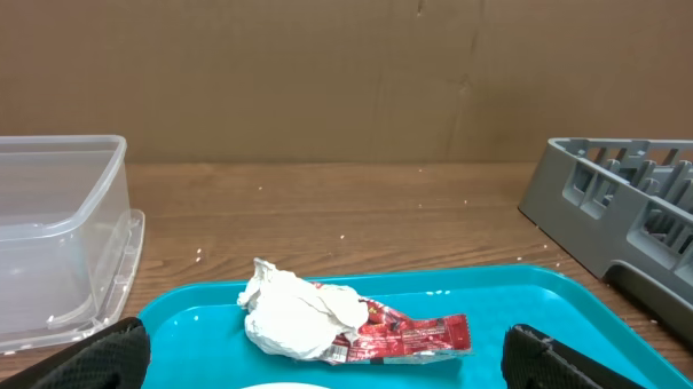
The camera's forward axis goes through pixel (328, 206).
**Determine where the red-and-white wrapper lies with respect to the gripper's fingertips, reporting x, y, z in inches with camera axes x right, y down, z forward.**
2.2, 2.6, 7.3

